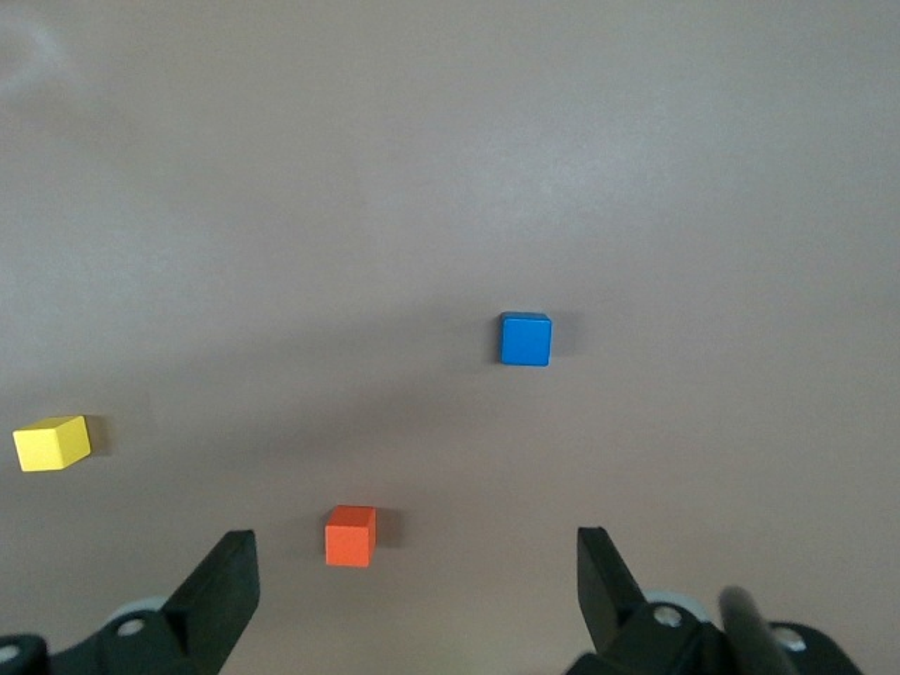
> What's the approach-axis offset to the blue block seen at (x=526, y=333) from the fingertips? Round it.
around 40 cm
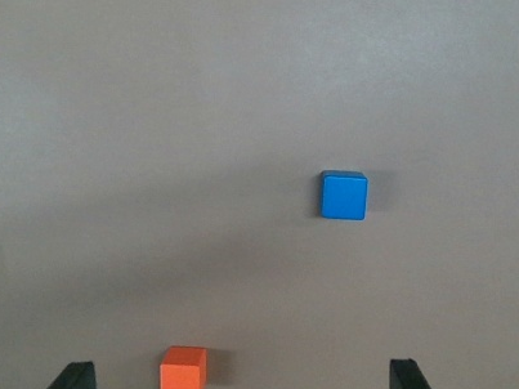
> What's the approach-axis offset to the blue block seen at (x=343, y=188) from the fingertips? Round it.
around 41 cm
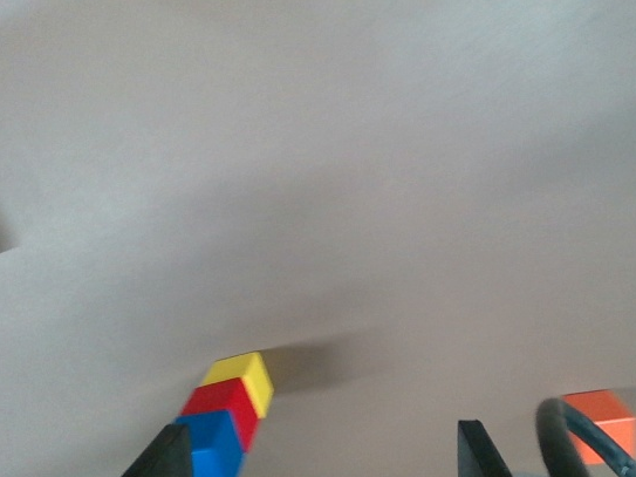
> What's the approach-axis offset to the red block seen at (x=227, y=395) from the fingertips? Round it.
around 22 cm
